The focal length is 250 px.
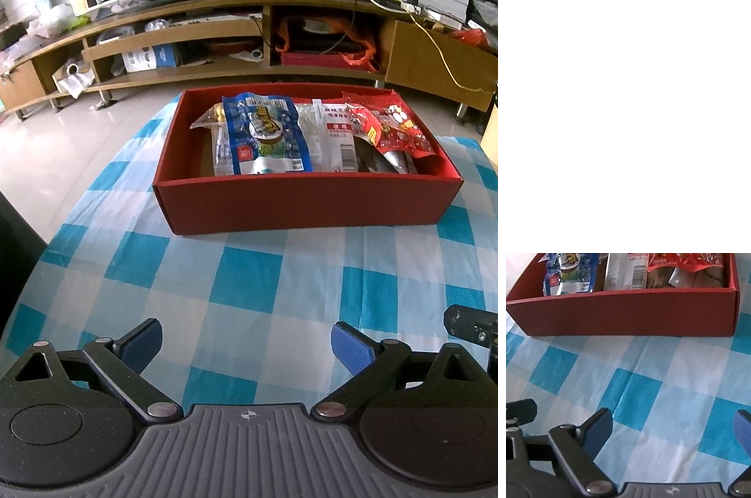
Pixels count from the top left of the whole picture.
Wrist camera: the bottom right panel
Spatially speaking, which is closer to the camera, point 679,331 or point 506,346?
point 679,331

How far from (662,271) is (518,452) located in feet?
0.821

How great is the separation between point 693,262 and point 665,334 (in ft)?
0.289

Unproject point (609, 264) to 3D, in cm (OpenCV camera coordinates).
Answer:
(-2.7, -13.8, 29.2)

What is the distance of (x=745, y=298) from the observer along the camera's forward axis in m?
0.278

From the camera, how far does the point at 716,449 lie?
0.691ft

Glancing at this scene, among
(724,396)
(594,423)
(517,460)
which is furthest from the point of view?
(724,396)

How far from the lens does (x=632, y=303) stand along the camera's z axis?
24.5cm

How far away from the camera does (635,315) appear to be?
261 millimetres

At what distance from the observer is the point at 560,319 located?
0.297 meters

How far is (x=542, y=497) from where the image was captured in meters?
0.055

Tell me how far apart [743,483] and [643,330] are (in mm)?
240

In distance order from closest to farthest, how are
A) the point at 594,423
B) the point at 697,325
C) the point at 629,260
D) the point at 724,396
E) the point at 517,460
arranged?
the point at 517,460, the point at 594,423, the point at 724,396, the point at 697,325, the point at 629,260

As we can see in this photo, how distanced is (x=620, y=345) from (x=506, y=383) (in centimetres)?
17.3

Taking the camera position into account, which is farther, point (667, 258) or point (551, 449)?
point (667, 258)

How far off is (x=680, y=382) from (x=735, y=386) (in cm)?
5.6

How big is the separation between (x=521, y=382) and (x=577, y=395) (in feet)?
0.309

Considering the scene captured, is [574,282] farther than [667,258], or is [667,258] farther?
[574,282]

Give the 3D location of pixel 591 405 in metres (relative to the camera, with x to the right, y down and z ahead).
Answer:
(-0.041, 0.032, 0.268)

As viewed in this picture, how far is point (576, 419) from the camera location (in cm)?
26.6

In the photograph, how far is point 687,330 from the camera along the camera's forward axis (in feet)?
0.869

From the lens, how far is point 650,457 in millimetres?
226

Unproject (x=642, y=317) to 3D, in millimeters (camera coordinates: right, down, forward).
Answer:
(14, -62, 261)
